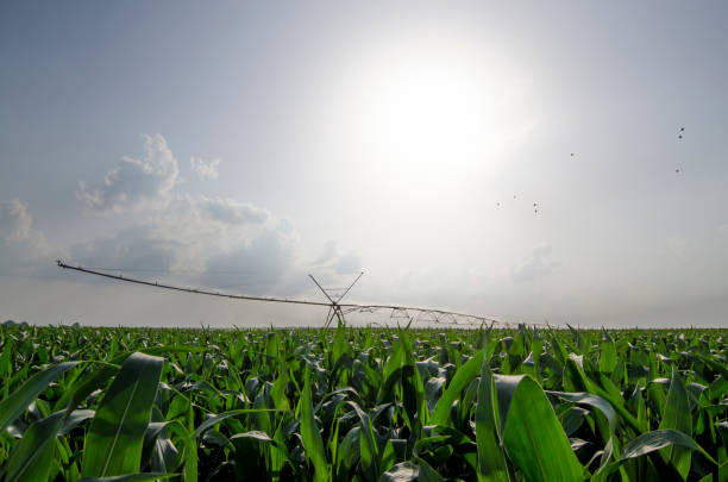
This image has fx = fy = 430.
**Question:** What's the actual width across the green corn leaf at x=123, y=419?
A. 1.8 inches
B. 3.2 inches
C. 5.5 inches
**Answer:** B

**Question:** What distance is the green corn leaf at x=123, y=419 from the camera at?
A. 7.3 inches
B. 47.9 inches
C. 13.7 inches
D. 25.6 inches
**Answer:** D

